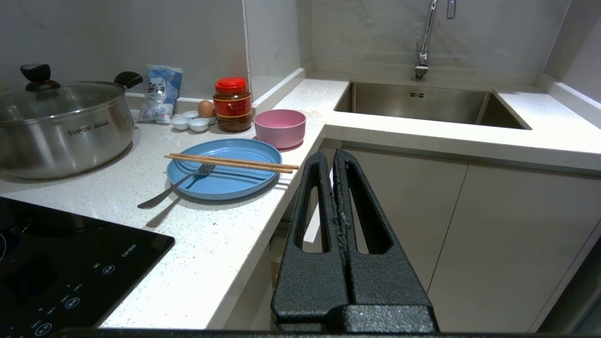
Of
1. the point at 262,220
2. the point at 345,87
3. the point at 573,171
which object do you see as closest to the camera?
the point at 262,220

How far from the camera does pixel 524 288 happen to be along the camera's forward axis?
88.7 cm

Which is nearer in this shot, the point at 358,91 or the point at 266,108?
the point at 266,108

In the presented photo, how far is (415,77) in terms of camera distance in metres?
1.180

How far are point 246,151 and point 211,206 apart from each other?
174 mm

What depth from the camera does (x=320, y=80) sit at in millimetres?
1174

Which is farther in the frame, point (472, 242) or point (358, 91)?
point (358, 91)

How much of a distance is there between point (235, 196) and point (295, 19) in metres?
0.752

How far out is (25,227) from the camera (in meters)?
0.429

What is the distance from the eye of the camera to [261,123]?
691mm

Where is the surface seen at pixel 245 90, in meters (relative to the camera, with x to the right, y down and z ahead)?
(-0.127, -0.191, 0.711)

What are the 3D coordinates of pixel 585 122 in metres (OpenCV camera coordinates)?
(0.726, -0.128, 0.772)

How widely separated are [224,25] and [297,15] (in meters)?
0.404

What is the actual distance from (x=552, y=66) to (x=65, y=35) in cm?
142.4

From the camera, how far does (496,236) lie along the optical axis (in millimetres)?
826

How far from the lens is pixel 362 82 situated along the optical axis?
3.895 feet

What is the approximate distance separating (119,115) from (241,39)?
31.1 cm

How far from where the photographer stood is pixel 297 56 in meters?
1.088

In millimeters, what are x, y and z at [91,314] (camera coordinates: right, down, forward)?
(-215, 146, 313)

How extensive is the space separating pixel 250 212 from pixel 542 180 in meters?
0.695

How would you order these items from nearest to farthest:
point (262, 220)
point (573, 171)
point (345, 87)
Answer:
point (262, 220)
point (573, 171)
point (345, 87)

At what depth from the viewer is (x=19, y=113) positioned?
0.549m

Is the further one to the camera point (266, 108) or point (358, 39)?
point (358, 39)
